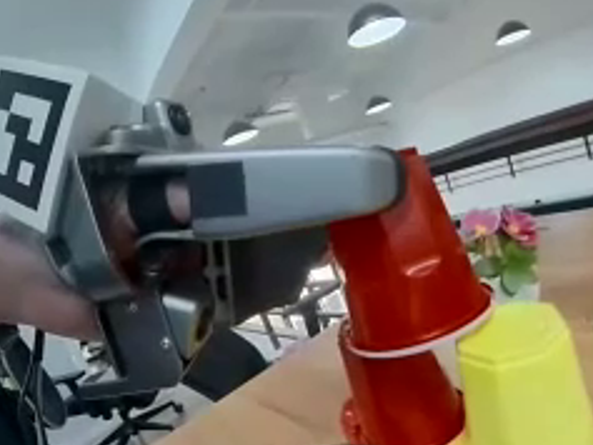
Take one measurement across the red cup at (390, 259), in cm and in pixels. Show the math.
Real span ≈ 5.1 cm
Edge pixels: (343, 283), (453, 230)
Span in the image = sqrt((453 - 343)^2 + (283 - 230)^2) = 122 px
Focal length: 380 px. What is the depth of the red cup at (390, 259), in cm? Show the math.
Depth = focal length * real span / span in the image = 380 * 5.1 / 122 = 15.9 cm
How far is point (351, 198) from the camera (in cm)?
13.1
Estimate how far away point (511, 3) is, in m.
4.527
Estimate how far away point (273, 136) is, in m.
5.742
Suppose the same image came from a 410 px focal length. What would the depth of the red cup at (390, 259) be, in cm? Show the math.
Depth = focal length * real span / span in the image = 410 * 5.1 / 122 = 17.1 cm
